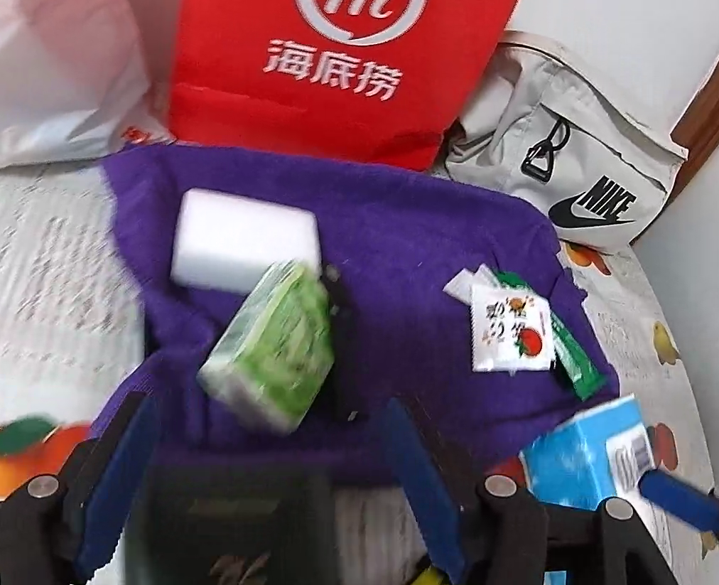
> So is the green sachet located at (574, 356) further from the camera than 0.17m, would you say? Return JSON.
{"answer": true}
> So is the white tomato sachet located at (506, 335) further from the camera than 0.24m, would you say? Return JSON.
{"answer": true}
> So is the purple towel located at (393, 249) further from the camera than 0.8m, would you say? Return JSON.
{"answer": false}
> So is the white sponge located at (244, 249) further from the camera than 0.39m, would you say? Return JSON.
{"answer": false}
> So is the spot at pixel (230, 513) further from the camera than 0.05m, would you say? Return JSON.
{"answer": true}
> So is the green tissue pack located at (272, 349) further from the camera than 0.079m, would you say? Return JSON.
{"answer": true}
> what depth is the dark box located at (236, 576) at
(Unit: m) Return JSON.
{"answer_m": 0.118}
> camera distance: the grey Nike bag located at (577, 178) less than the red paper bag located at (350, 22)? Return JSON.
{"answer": false}
